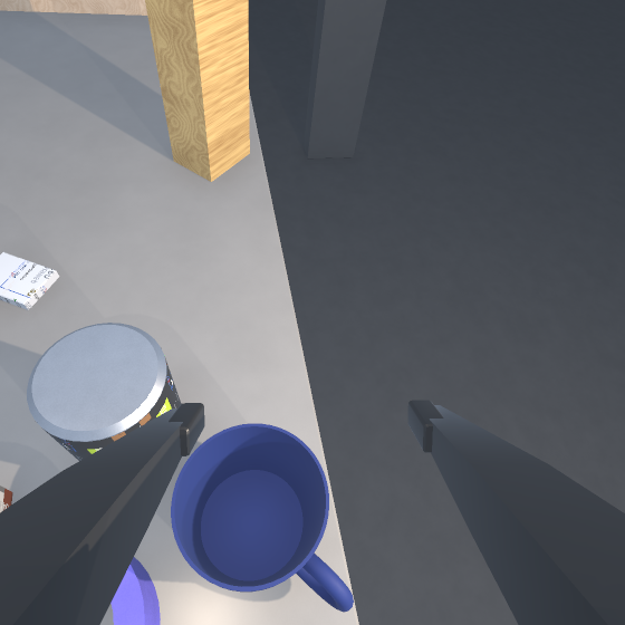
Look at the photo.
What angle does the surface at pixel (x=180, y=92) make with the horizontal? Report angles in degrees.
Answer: Approx. 90 degrees.
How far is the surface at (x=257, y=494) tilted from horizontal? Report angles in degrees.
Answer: Approx. 0 degrees.
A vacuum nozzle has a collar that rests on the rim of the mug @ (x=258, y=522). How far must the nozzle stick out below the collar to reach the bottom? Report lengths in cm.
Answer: Approx. 7 cm.
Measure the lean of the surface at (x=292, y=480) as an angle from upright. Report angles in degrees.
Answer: Approx. 9 degrees.
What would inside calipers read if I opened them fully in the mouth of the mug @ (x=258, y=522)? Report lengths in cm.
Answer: Approx. 8 cm.
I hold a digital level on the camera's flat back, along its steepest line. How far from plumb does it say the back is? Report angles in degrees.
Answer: Approx. 55 degrees.
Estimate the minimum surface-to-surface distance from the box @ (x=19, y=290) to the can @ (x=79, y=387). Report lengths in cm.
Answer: Approx. 13 cm.
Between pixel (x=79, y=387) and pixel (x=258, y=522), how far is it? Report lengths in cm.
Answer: Approx. 16 cm.
